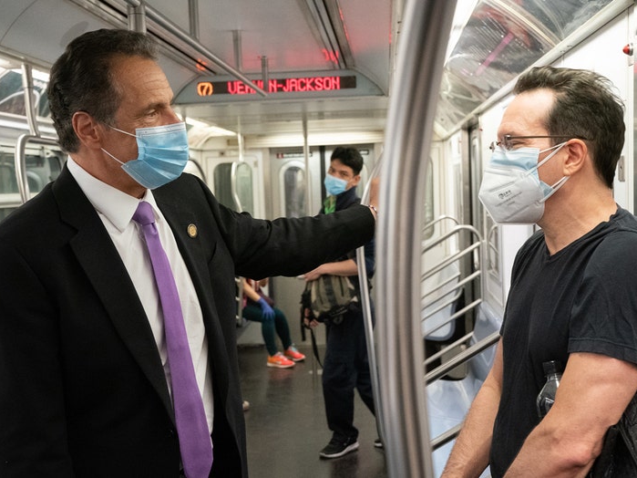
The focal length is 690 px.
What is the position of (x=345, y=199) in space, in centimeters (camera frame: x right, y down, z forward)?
(18, -26, 446)

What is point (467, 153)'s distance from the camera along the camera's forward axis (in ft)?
22.7

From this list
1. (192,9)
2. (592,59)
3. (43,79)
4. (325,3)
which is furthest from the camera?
(43,79)

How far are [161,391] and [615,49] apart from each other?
2030 mm

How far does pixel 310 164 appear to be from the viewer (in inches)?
331

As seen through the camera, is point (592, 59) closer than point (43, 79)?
Yes

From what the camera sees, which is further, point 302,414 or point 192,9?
point 302,414

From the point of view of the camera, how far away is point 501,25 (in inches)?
142

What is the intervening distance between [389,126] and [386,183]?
0.05 meters

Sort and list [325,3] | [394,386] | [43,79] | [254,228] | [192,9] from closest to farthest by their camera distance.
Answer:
[394,386]
[254,228]
[192,9]
[325,3]
[43,79]

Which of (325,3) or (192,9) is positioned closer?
(192,9)

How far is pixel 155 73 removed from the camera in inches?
68.8

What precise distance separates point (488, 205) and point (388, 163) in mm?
1194

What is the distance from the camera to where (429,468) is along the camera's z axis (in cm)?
67

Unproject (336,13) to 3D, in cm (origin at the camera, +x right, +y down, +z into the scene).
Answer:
(11, -141, 432)

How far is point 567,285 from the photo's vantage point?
4.66ft

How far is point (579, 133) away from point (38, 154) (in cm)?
498

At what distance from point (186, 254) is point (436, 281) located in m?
7.43

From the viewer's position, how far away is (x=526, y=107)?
1663 millimetres

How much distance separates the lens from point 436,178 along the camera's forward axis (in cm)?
889

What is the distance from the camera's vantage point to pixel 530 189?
5.35 ft

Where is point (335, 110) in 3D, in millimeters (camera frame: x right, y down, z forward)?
(173, -1286, 6959)

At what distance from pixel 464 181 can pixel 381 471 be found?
336cm
